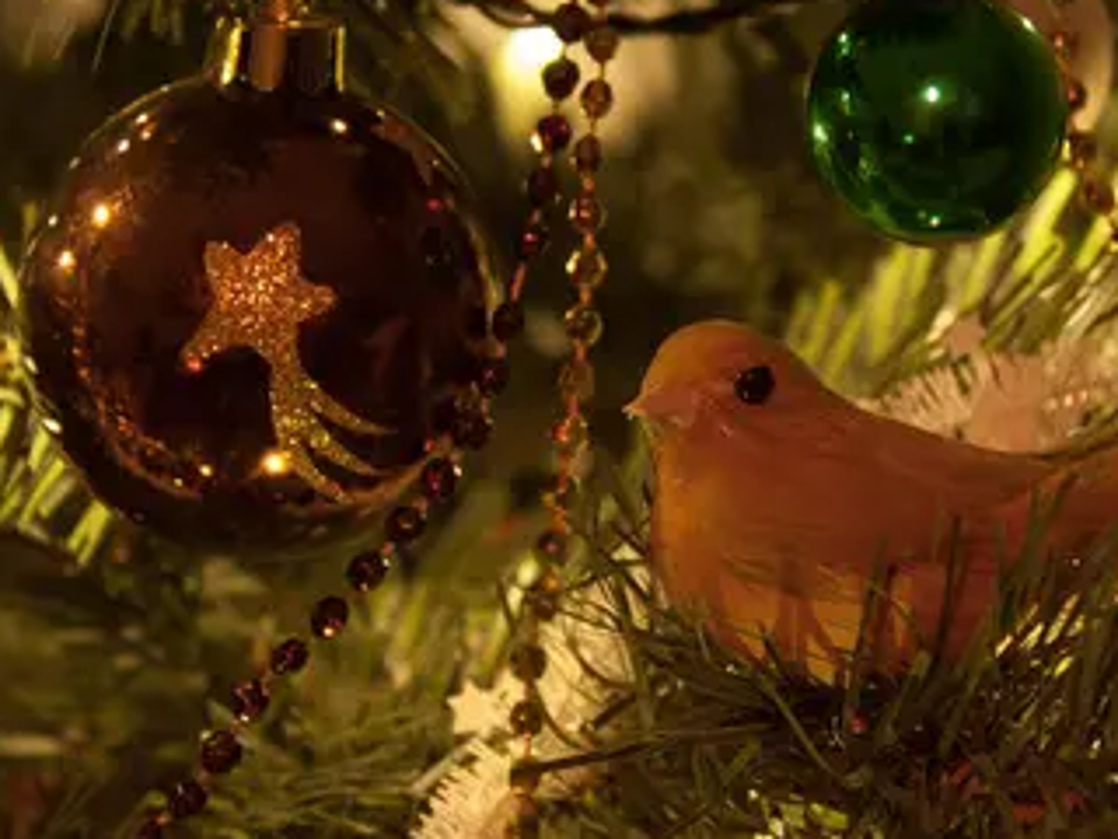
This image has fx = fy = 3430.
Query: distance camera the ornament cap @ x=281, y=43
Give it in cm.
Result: Maybe 44.4 cm.
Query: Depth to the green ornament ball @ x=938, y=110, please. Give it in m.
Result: Somewhere near 0.443 m.
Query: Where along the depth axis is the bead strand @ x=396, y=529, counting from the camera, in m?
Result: The bead strand @ x=396, y=529 sits about 0.459 m away.
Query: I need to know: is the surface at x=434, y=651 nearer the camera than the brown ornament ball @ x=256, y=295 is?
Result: no
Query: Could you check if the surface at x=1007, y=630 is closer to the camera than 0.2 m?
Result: no
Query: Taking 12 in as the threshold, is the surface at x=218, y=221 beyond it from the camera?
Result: yes
